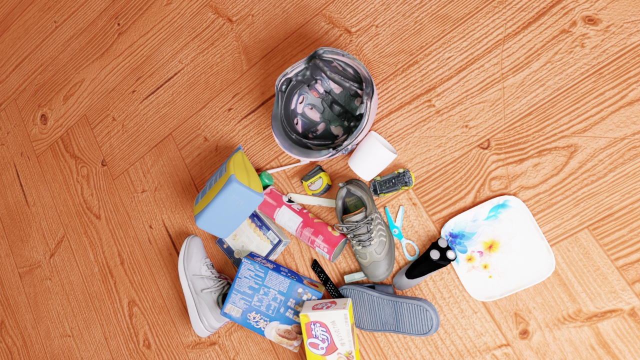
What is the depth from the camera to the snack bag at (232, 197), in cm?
113.6
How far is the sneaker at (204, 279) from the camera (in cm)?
118.0
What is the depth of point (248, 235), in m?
1.14
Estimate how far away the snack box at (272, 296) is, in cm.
108.5
